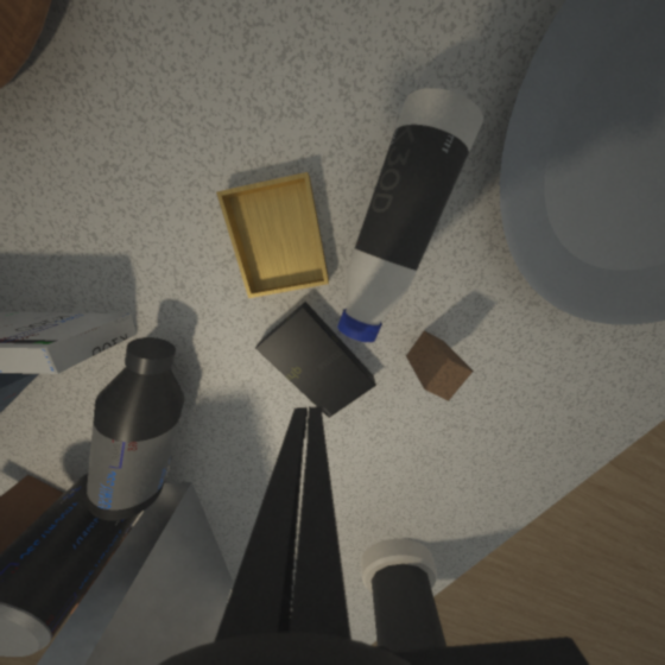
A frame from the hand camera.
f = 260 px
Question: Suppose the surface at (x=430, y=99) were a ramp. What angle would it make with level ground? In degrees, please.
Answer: 33

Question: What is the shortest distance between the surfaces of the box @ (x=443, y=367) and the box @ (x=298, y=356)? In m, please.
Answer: 0.03

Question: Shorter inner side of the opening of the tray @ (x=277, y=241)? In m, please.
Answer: 0.05

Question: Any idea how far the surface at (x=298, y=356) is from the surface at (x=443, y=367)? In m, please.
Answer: 0.11

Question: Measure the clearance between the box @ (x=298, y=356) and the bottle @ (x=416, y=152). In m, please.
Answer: 0.01

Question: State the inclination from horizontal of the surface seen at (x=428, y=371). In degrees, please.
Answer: 90

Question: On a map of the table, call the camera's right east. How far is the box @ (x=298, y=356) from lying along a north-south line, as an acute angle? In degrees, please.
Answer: 44

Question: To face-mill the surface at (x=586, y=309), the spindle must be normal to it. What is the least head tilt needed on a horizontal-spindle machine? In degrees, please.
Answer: 66

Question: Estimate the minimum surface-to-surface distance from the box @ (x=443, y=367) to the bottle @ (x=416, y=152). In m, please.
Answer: 0.04

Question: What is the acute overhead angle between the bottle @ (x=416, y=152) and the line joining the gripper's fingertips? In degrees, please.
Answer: 71

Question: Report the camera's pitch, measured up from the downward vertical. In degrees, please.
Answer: 21

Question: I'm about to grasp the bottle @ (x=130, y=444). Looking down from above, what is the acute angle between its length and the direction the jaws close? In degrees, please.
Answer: 66

